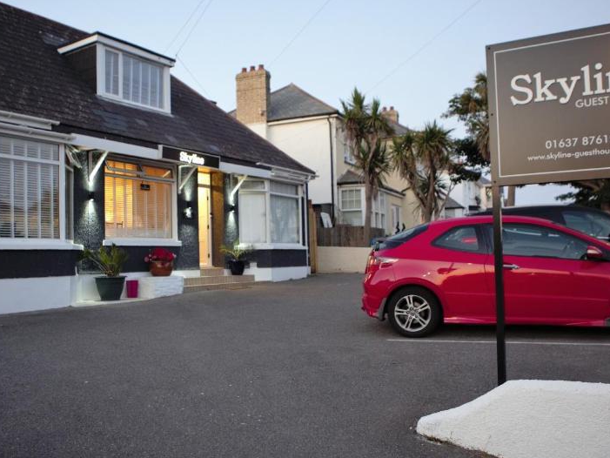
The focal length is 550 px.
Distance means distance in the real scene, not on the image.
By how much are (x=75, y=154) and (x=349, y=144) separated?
43.1 ft

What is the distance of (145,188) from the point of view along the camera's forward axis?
545 inches

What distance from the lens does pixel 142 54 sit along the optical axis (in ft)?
49.1

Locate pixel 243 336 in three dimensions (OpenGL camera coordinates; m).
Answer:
(-0.85, -1.48, -7.53)

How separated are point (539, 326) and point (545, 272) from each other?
135cm

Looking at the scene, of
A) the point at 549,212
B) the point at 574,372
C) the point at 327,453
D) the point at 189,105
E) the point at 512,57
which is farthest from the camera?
the point at 189,105

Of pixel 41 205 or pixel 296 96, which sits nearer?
pixel 41 205

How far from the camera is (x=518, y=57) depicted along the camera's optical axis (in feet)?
14.6

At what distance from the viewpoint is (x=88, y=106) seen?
1285 cm

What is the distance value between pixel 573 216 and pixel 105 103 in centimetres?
1086

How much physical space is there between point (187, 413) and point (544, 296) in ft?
15.2

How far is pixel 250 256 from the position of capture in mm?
16584

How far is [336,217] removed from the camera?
25.9 meters

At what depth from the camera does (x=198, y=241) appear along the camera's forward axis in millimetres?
15474

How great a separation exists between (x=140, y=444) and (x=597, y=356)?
15.8 ft

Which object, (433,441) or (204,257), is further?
(204,257)

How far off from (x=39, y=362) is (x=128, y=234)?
7691 millimetres

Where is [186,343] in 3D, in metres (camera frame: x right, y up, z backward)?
(-1.53, -1.48, -7.05)

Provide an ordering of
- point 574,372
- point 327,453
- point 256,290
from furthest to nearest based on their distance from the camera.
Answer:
point 256,290 > point 574,372 > point 327,453

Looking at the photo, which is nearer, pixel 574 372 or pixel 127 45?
pixel 574 372

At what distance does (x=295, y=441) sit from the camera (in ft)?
12.6

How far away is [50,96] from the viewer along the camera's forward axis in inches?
476

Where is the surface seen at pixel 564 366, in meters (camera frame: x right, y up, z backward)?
(2.62, -1.39, -5.59)
